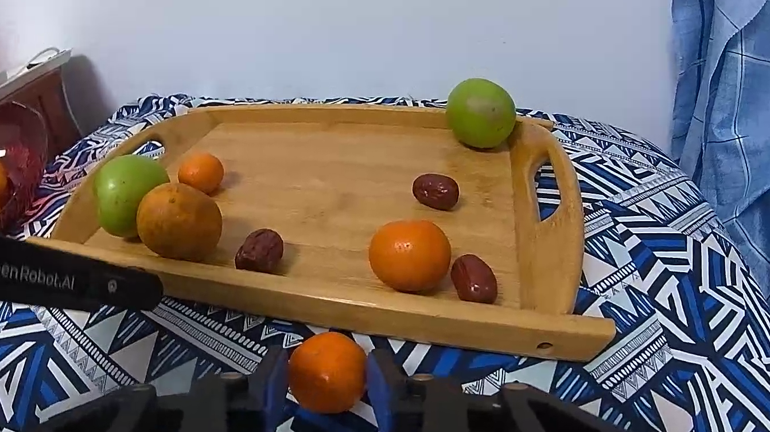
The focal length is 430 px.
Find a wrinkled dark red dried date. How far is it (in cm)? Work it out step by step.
Location: (260, 253)
Edges: (240, 247), (282, 252)
Span in the image = √((282 - 240)² + (252 - 247)²) = 42 px
Actual span ≈ 2.3 cm
Distance = focal length × actual span / span in the image = 430 × 2.3 / 42 = 23.5 cm
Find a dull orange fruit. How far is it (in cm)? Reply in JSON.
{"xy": [327, 369], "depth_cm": 14.2}
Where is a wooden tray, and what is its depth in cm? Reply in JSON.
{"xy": [321, 176], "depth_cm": 32.1}
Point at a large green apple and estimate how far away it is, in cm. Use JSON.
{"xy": [123, 181], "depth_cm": 25.0}
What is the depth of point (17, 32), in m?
0.617
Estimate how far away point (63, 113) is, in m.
0.622
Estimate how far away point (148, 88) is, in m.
0.646
